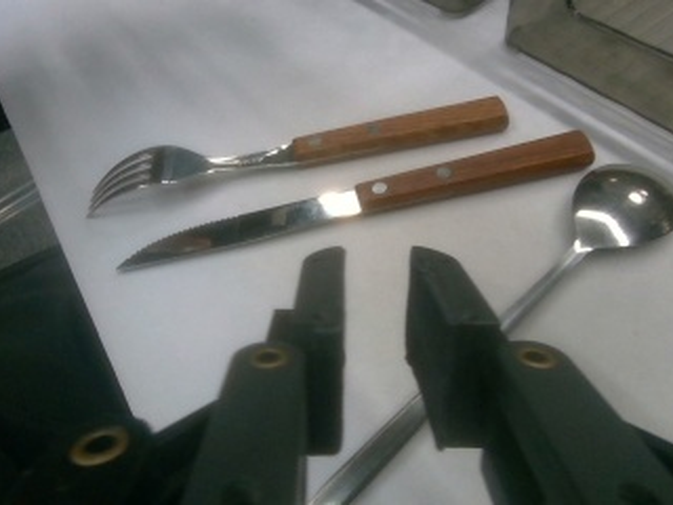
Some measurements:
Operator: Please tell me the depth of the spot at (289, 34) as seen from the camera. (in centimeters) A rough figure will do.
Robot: Relative to the camera, the spot at (289, 34) sits at a depth of 28 centimeters.
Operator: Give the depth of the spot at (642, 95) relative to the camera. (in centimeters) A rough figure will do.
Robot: The estimated depth of the spot at (642, 95) from the camera is 19 centimeters.
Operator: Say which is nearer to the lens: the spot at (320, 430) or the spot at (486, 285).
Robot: When the spot at (320, 430) and the spot at (486, 285) are compared by distance to the camera, the closer is the spot at (320, 430).
